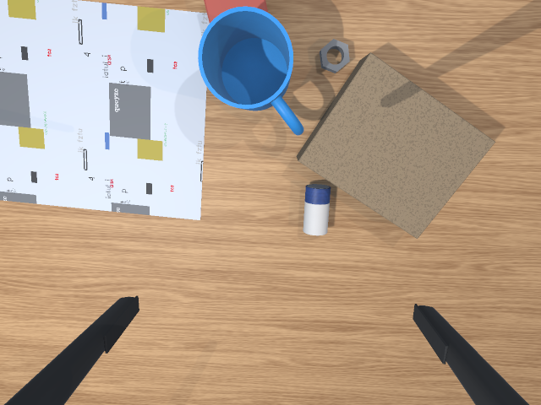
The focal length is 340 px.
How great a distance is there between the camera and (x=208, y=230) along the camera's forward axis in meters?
0.383

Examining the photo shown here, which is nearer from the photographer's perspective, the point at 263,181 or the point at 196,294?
the point at 263,181

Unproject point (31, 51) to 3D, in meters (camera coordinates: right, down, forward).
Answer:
(-0.239, -0.151, 0.343)

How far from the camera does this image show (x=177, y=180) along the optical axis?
37.0cm

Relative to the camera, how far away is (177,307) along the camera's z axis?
40.8cm

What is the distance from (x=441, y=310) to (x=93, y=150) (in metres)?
0.432

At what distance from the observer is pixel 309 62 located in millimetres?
337

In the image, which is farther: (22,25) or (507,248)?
(507,248)

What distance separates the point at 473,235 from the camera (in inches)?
14.75

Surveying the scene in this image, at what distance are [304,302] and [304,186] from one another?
0.140m

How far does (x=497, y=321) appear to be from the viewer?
1.311 feet

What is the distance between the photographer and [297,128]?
0.930 feet

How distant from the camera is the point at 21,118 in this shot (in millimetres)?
359

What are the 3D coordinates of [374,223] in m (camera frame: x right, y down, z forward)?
(0.115, 0.023, 0.375)

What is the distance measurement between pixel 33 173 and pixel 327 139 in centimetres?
31.8

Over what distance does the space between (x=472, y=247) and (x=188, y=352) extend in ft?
1.171
